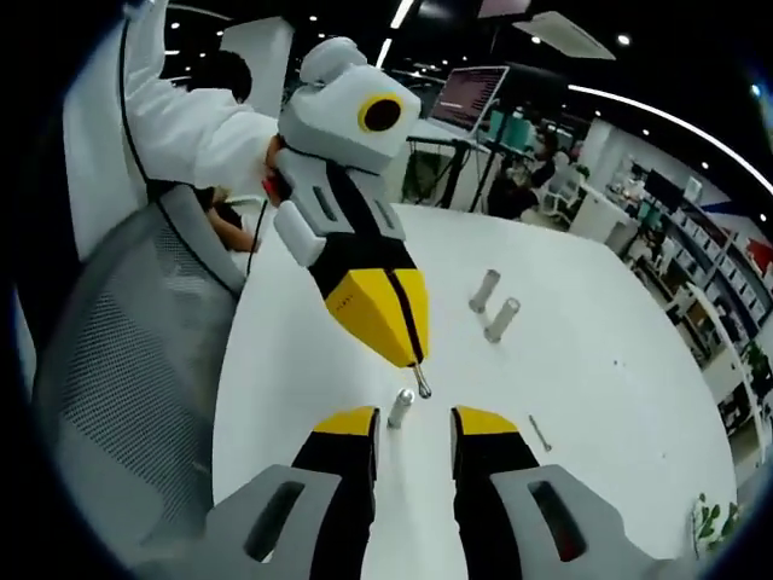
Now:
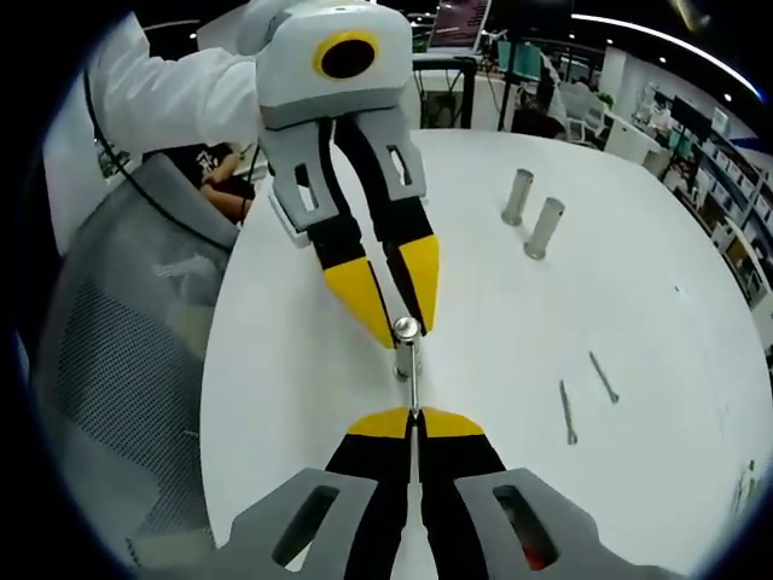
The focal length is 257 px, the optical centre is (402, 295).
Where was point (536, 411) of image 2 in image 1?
hidden
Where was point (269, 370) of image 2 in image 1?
[281, 412]
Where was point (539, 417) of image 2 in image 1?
hidden
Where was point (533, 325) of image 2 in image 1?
[485, 394]
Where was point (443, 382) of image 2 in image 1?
[418, 432]
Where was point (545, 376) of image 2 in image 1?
hidden
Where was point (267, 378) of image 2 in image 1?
[279, 419]
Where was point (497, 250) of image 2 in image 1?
[462, 334]
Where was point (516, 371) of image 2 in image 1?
hidden
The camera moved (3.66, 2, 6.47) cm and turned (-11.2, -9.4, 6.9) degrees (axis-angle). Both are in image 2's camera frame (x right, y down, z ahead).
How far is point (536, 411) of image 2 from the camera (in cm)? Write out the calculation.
Same point in image 1: hidden, so can't triangulate
Depth ≈ 15.2 cm
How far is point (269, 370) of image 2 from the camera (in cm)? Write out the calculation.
Same point in image 1: (281, 412)
Lens distortion: too large to triangulate
Depth ≈ 17.3 cm
